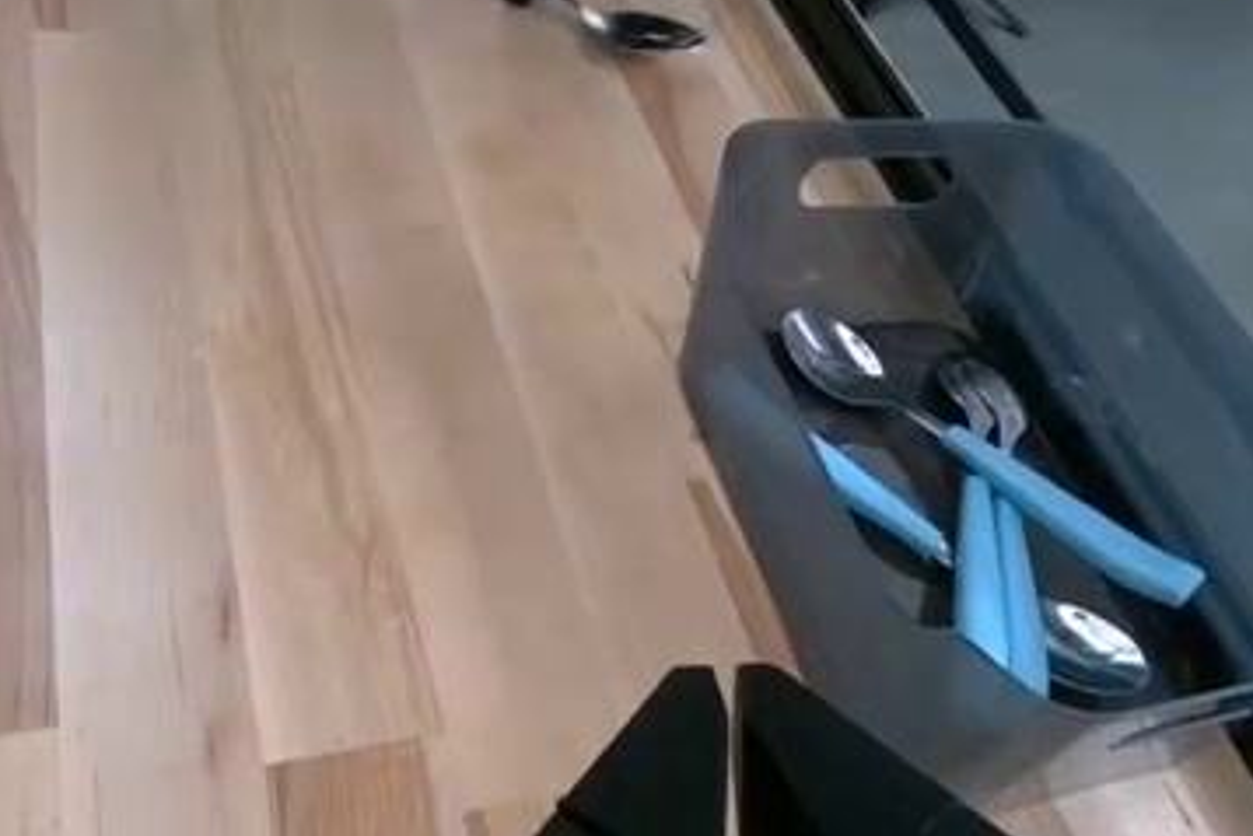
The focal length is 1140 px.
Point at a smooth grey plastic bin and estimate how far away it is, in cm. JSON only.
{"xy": [1034, 260], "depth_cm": 39.5}
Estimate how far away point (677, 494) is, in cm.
35.1
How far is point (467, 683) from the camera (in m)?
0.299
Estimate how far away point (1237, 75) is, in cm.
254.5
